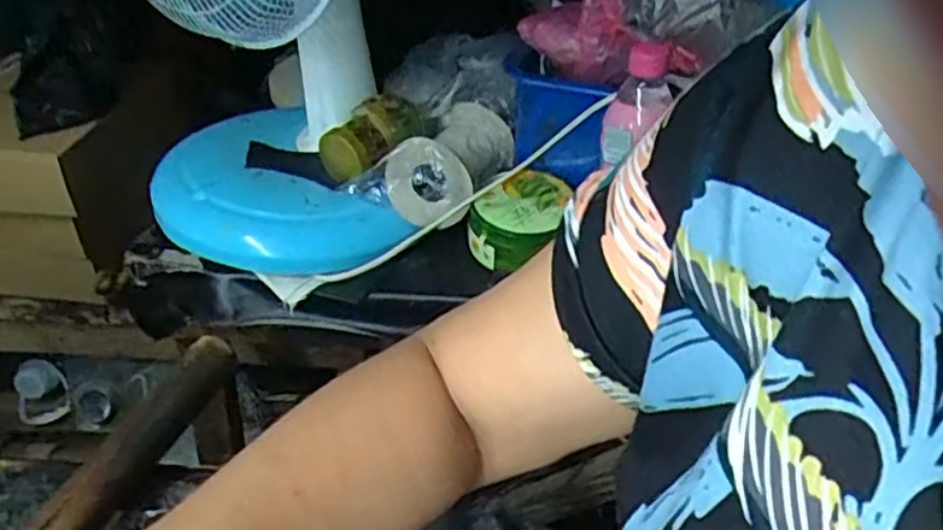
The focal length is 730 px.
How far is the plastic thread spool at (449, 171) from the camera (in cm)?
70.4
